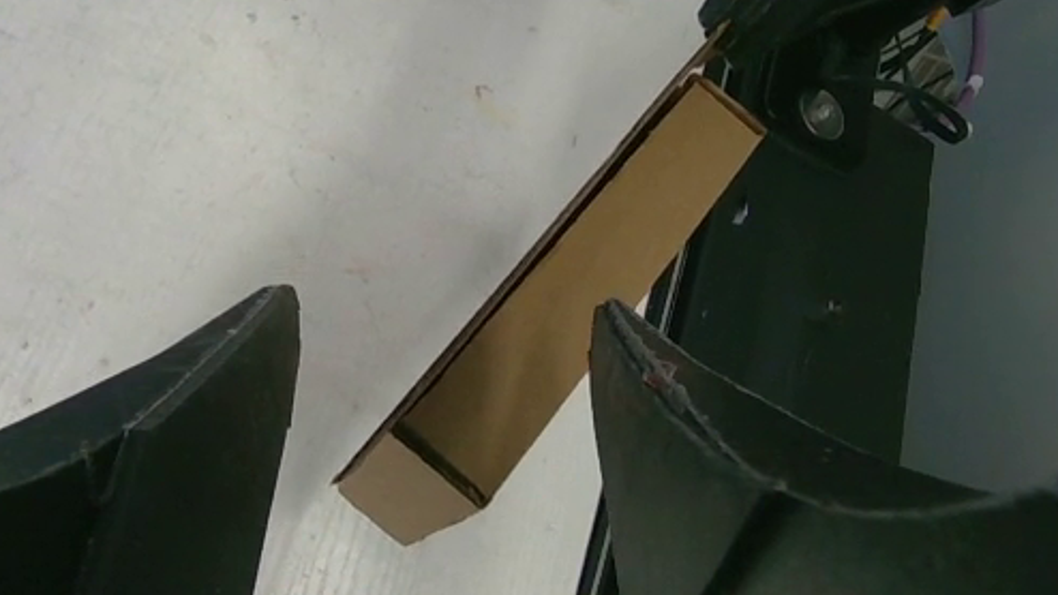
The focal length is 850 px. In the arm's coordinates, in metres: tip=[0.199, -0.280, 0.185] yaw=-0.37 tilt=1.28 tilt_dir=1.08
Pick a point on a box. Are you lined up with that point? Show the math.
Box: pixel (433, 465)
Spot straight below the gripper: (272, 425)
Error right in the image ≈ 0.009 m
Error up in the image ≈ -0.024 m
Image right, in the arm's axes = (cos(yaw), sin(yaw)) = (cos(-0.37), sin(-0.37)) = (0.932, -0.362)
Image up, in the arm's axes = (-sin(yaw), cos(yaw)) = (0.362, 0.932)
Move = error right · image right + error up · image up = 0.009 · (0.932, -0.362) + (-0.024) · (0.362, 0.932) = (0.000, -0.026) m
Target = tip + move = (0.199, -0.280) + (0.000, -0.026) = (0.199, -0.306) m
Distance to move = √(0.000² + (-0.026)²) = 0.026 m
Lined up (within 0.02 m)? 0.026 ≥ 0.02, so no
